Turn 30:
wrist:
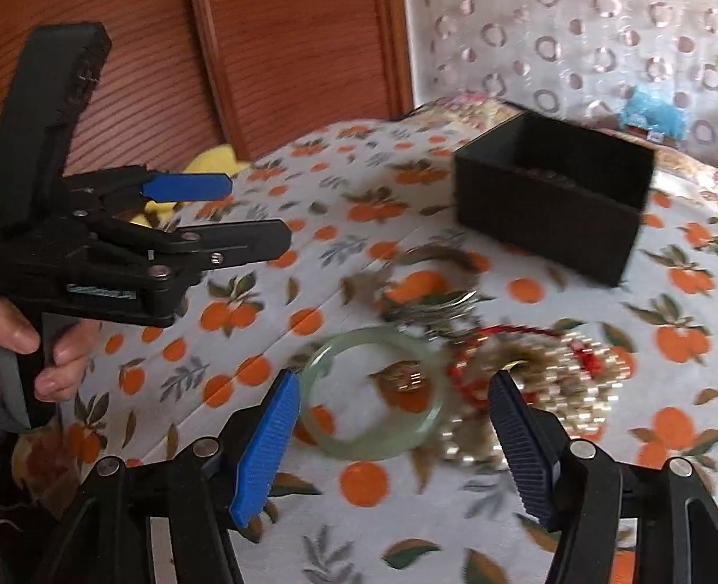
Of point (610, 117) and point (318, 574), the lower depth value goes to point (318, 574).
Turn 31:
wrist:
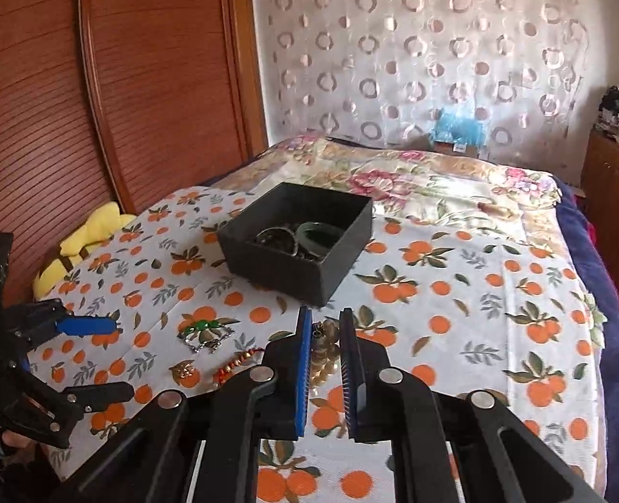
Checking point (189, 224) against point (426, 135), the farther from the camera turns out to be point (426, 135).
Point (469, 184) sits 1.058 m from the camera.
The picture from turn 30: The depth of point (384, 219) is 0.272 m.
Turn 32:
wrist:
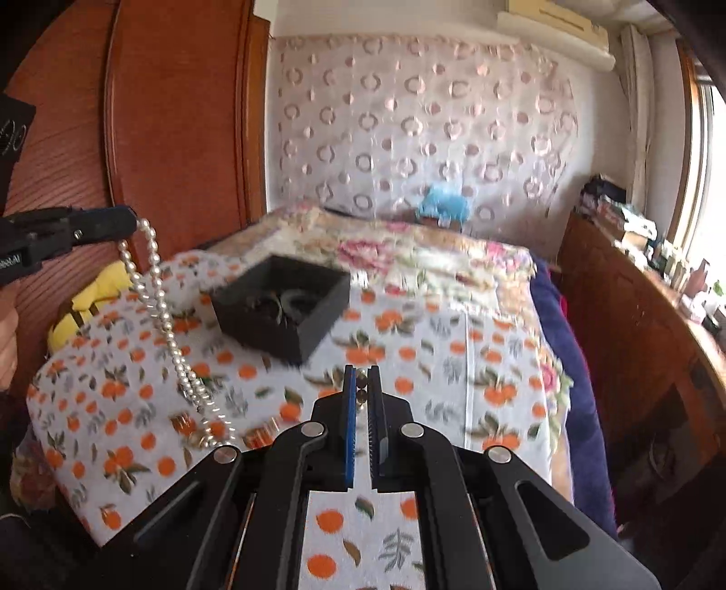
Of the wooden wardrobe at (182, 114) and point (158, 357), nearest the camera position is point (158, 357).
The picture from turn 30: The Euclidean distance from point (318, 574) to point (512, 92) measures 2.241 m.
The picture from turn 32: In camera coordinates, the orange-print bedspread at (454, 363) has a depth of 0.313 m.
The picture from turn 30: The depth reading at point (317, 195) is 0.319 m.
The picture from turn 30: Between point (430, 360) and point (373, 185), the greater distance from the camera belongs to point (373, 185).
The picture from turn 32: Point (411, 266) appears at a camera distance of 1.091 m.
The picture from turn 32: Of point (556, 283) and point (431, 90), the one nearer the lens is point (431, 90).
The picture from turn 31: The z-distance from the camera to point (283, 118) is 2.236 m.
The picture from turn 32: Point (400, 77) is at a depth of 1.452 m.
